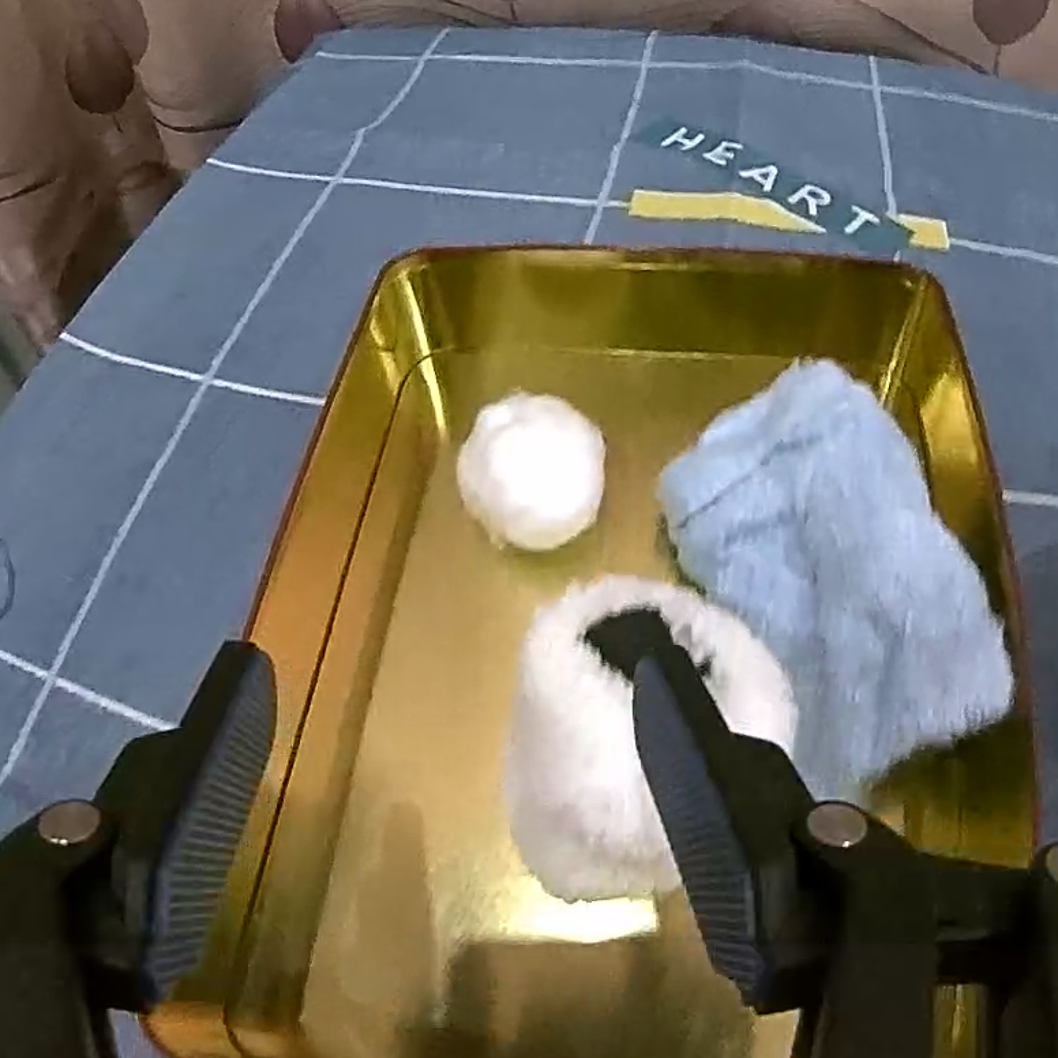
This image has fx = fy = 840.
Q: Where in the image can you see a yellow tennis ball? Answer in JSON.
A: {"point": null}
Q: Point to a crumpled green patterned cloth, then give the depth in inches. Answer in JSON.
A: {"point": null, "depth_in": null}
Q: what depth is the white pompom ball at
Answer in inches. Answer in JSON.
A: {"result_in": 8.8}
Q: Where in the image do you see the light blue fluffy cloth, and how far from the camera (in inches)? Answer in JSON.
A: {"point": [843, 573], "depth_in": 7.1}
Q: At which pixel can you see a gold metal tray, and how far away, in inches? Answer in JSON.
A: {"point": [331, 450], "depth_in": 8.9}
